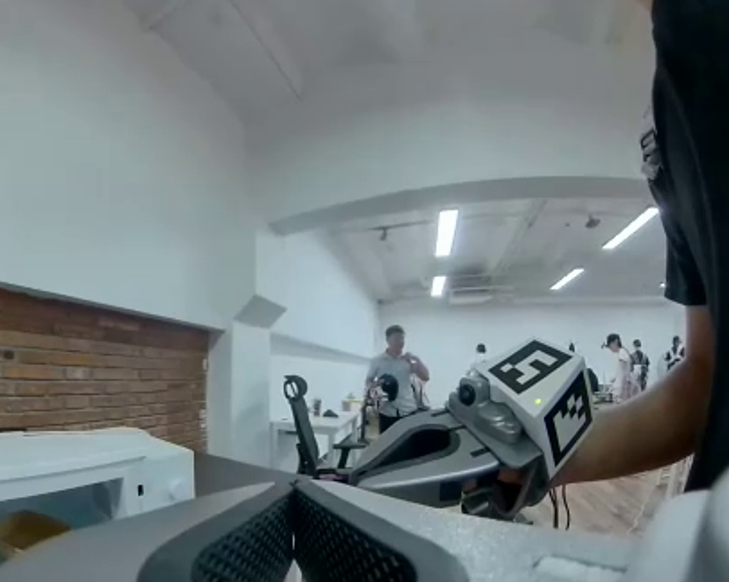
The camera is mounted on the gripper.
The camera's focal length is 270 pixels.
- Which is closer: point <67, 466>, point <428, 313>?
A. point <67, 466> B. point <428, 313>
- A
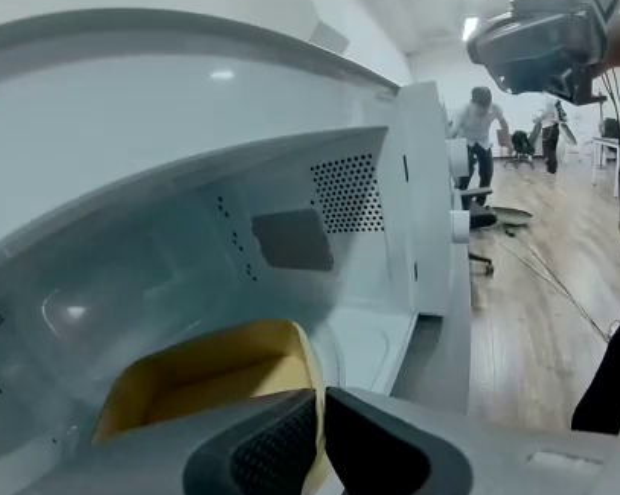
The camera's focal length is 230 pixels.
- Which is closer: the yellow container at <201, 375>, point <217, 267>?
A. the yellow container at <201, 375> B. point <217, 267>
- A
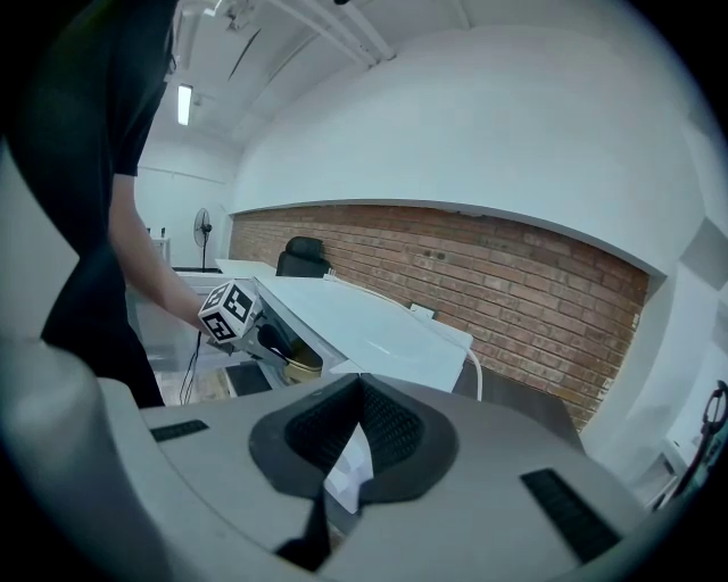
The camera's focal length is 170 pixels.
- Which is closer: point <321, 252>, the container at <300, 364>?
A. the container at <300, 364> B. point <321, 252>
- A
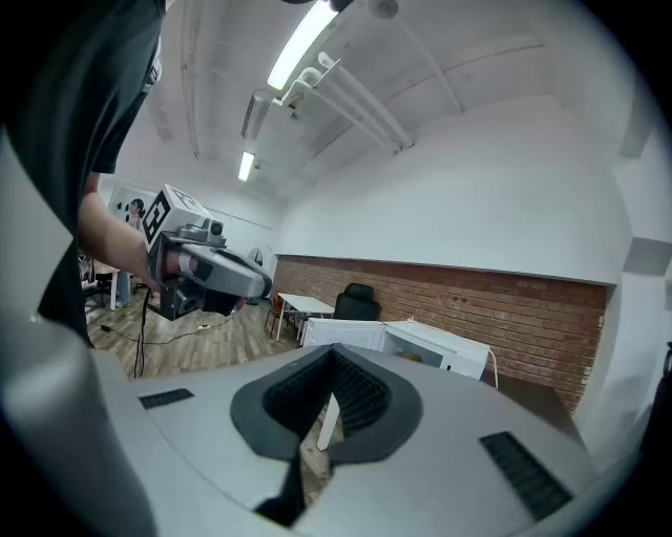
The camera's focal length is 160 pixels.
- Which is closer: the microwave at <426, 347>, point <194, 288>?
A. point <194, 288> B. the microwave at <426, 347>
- A
